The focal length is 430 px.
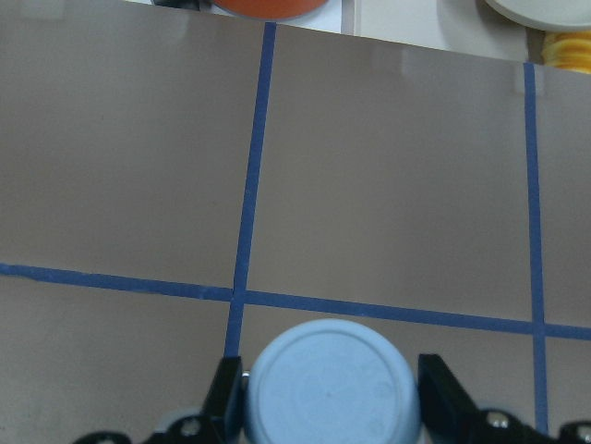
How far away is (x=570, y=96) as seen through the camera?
393mm

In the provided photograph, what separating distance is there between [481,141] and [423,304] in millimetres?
152

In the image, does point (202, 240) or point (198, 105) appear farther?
point (198, 105)

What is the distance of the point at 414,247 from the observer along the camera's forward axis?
0.344m

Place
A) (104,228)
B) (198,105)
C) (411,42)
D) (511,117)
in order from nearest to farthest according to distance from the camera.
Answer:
(104,228) < (198,105) < (511,117) < (411,42)

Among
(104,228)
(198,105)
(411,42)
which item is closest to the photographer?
(104,228)

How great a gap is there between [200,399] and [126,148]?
0.198 m

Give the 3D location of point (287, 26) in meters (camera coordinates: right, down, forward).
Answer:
(-0.009, -0.173, 0.381)

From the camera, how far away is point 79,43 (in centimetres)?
35.8

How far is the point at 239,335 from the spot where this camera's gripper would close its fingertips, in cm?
16.6

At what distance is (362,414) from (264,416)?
3.3cm

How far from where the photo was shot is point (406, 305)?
33.2cm

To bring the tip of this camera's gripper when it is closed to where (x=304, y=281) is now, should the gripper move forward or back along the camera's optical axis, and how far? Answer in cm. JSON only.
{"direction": "forward", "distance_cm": 16.9}

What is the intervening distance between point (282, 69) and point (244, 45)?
0.039m

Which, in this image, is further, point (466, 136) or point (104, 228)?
point (466, 136)

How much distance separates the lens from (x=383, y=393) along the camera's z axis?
0.483 feet

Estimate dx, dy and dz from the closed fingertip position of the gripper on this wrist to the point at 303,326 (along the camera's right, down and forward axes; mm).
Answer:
(-10, -18, 1)

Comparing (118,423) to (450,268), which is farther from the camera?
(450,268)

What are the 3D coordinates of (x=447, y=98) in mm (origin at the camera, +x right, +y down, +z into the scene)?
(132, -109, 380)

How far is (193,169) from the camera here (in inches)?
13.44

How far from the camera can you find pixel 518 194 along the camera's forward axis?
1.195 feet

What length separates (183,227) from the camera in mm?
330

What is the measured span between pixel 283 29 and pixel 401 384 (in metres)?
0.328

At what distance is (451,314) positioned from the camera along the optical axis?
33.3 centimetres

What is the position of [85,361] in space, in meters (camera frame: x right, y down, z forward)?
(-0.149, 0.097, 0.300)

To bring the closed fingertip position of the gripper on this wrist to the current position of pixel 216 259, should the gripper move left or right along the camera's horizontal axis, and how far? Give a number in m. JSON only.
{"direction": "left", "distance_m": 0.073}

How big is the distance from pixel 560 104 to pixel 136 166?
0.376 metres
